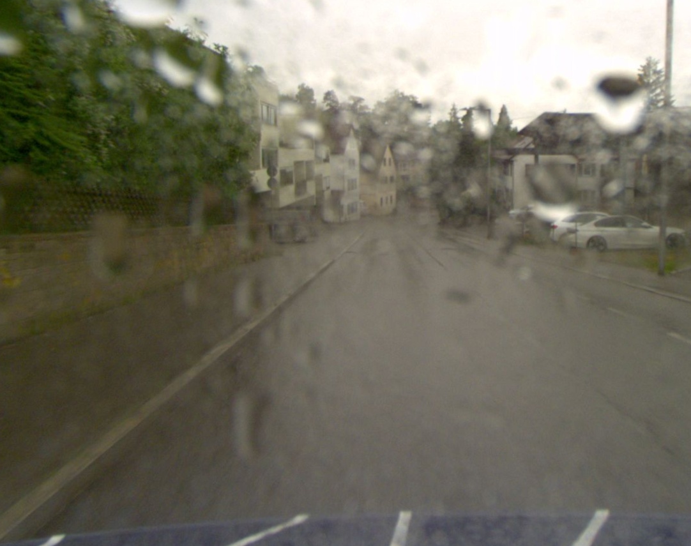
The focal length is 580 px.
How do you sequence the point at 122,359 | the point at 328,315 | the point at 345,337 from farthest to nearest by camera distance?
1. the point at 328,315
2. the point at 345,337
3. the point at 122,359

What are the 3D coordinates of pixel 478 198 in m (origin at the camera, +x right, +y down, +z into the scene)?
(13.25, -7.29, 55.23)

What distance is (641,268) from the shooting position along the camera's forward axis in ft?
49.0

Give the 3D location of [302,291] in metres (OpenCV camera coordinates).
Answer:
(-0.82, 0.36, 12.62)

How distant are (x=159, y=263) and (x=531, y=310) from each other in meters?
6.79

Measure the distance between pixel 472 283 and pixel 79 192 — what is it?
8.29 meters

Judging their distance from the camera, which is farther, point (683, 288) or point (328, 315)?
point (683, 288)

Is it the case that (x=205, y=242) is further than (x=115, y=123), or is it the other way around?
(x=205, y=242)

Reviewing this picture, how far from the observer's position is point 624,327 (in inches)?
309

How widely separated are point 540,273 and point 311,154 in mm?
36193

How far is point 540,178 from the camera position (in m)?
54.7

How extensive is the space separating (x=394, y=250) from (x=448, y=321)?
17724 mm

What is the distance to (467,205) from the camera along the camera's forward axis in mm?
56110

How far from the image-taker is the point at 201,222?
1433cm

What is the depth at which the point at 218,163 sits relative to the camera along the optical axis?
17644 mm

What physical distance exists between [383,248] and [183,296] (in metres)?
17.0

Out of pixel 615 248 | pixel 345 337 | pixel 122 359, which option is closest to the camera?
pixel 122 359

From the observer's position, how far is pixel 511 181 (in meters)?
58.3

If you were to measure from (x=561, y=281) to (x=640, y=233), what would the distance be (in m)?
9.18

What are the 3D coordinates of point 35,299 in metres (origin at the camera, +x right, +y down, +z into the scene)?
(-3.65, 0.28, 7.51)

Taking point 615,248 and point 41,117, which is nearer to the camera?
point 41,117

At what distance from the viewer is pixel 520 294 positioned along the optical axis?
11292 mm

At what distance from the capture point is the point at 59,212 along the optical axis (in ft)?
26.7
